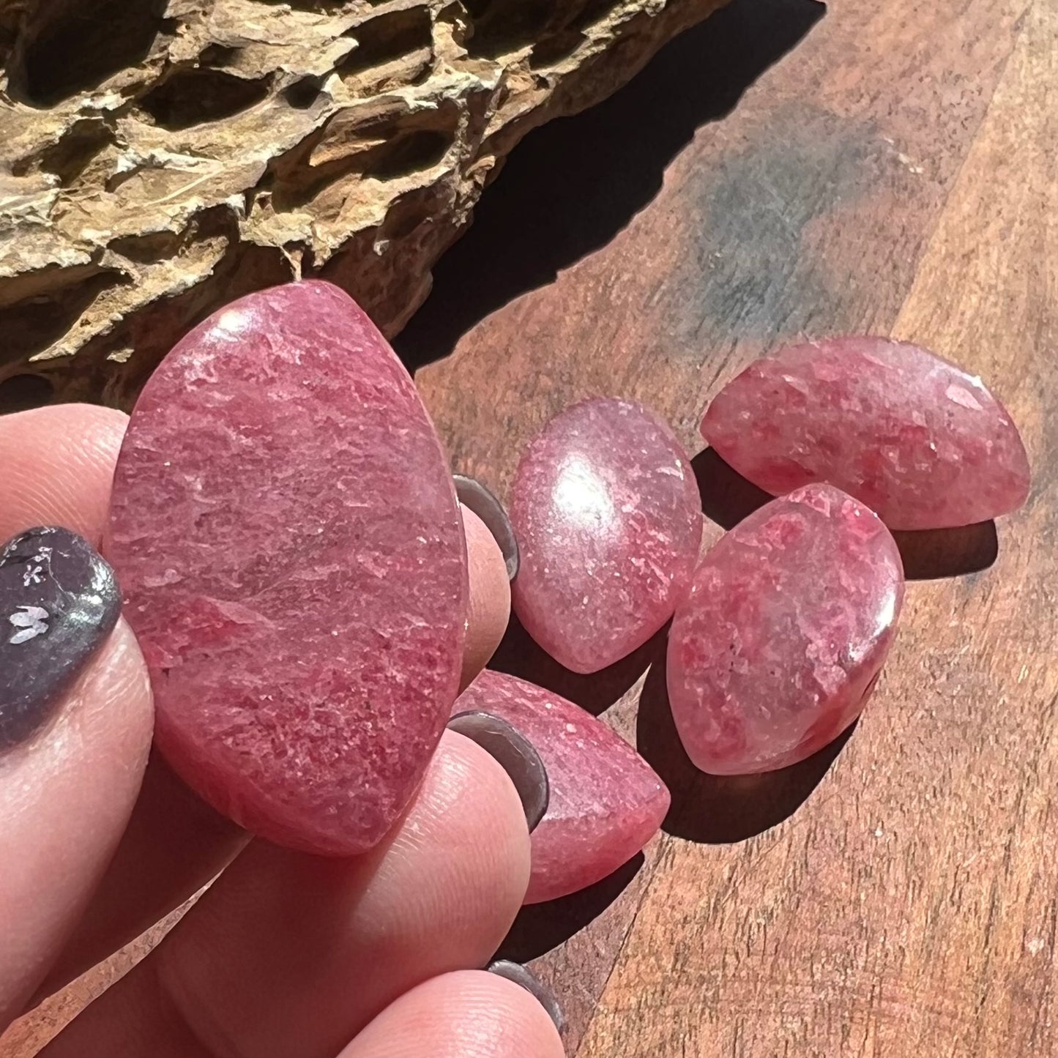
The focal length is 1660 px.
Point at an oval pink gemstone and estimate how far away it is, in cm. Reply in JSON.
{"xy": [294, 566], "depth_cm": 12.5}
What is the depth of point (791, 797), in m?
0.171
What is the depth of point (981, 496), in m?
0.185
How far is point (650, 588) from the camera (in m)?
0.178
